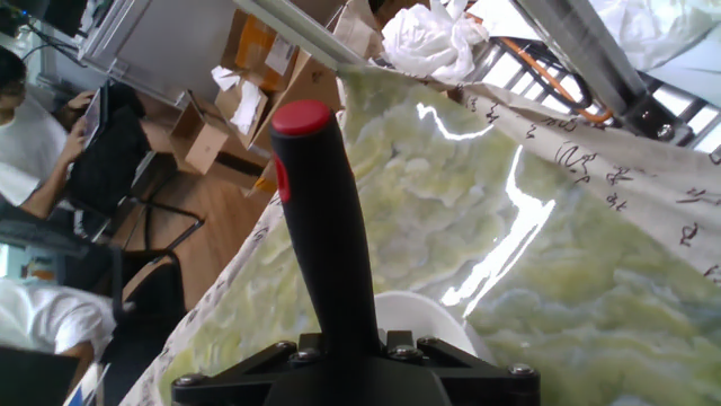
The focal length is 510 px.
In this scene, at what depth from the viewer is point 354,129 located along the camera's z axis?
663mm

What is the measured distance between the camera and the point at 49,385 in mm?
1045

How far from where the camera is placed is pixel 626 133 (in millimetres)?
419

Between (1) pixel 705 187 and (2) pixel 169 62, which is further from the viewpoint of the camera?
(2) pixel 169 62

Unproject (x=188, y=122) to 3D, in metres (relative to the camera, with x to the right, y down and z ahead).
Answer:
(-0.655, -0.283, 1.906)

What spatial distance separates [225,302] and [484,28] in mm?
509

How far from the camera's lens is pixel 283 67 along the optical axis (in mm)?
1638

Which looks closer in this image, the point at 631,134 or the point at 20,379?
the point at 631,134

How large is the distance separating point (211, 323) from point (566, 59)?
60.8 cm

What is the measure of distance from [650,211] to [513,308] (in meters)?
0.137

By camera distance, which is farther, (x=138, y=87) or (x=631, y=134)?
(x=138, y=87)

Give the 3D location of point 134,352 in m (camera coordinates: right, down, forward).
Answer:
(-0.622, 0.418, 1.387)

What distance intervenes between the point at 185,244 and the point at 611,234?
2.448 meters

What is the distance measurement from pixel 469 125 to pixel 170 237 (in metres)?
2.459

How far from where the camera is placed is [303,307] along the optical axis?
632 millimetres

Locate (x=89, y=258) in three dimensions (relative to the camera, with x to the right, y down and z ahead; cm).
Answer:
(-92.6, 20.4, 172.7)

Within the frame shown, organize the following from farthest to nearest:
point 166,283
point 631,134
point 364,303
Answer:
1. point 166,283
2. point 631,134
3. point 364,303

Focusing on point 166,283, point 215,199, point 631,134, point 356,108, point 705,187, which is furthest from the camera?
point 215,199

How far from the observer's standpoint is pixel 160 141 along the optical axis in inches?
84.72

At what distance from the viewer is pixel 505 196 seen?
0.492 meters

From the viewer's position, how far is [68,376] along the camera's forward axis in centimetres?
108.4

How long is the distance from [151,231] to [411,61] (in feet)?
8.686

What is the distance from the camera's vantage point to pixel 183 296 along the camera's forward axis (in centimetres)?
171.9
